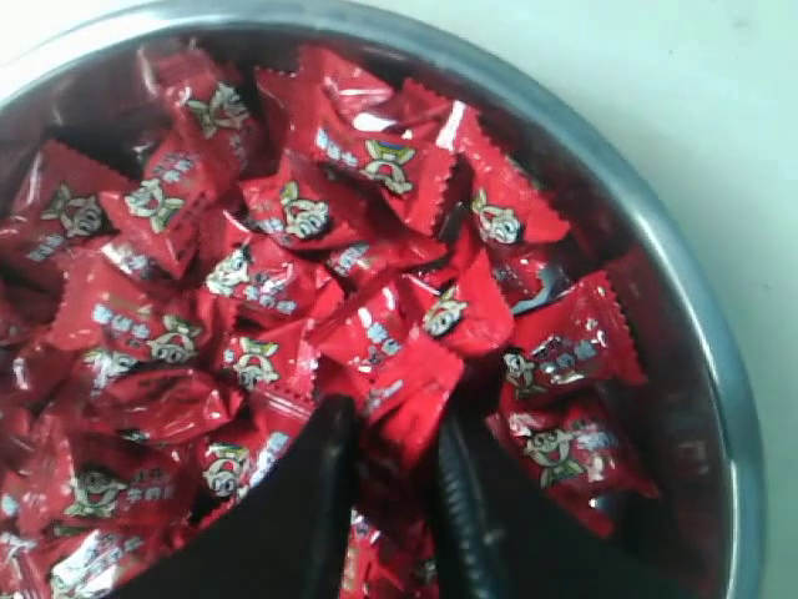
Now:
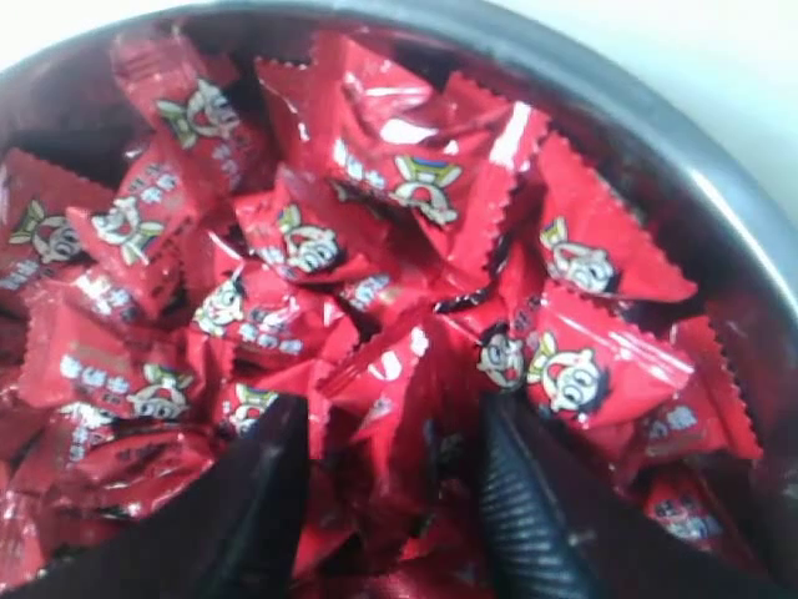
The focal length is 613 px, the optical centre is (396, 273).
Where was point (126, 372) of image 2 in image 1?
[148, 320]
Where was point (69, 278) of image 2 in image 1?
[95, 247]
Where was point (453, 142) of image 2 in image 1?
[408, 130]
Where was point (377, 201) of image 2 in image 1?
[351, 176]
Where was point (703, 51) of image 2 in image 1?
[606, 68]
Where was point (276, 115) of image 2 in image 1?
[270, 113]
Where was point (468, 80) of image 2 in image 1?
[418, 84]
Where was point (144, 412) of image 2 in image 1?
[159, 356]
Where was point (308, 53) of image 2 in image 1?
[296, 62]
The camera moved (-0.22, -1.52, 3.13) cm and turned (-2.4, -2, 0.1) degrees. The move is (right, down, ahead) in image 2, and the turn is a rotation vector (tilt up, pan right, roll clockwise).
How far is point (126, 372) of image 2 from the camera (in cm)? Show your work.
Same point in image 1: (148, 320)
Lens distortion: small
With the camera's turn undone = (148, 320) rotated by (2.4, 2, -0.1) degrees = (173, 294)
Shift in y = 294 − 372 = -78 px
Pixels from centre = 294 − 273 = 21 px
Depth = (focal length × move down − pixels from centre × move ahead) ÷ shift = (613 × (-1.52) − 21 × 3.13) ÷ (-78) = (-931.76 − 65.73) ÷ (-78) = -997.49 ÷ (-78) = 12.8 cm
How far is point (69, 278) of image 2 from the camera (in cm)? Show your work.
Same point in image 1: (95, 247)
Lens distortion: small
With the camera's turn undone = (95, 247) rotated by (2.4, 2, -0.1) degrees = (120, 222)
Shift in y = 222 − 278 = -56 px
Pixels from centre = 222 − 273 = -51 px
Depth = (focal length × move down − pixels from centre × move ahead) ÷ shift = (613 × (-1.52) − (-51) × 3.13) ÷ (-56) = (-931.76 − (-159.63)) ÷ (-56) = -772.13 ÷ (-56) = 13.8 cm
